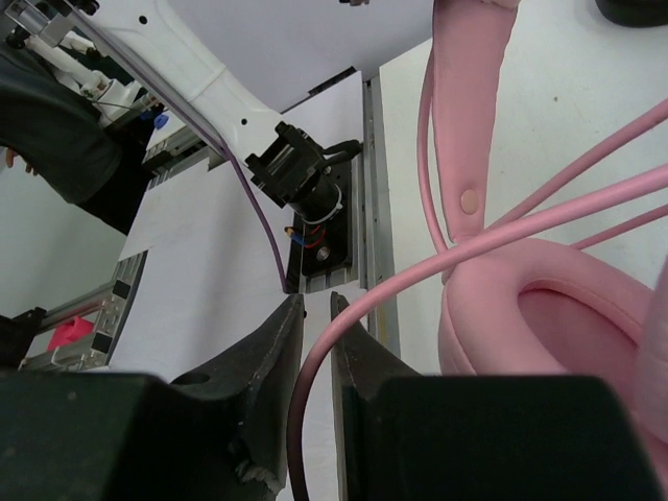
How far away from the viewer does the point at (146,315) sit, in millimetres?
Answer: 707 mm
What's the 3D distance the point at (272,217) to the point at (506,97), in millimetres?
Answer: 363 mm
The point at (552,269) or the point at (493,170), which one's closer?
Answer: The point at (552,269)
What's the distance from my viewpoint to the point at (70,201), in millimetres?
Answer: 1357 mm
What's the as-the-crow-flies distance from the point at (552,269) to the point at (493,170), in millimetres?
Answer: 315 mm
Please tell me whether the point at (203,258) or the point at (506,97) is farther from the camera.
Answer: The point at (203,258)
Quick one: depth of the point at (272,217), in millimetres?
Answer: 638 mm
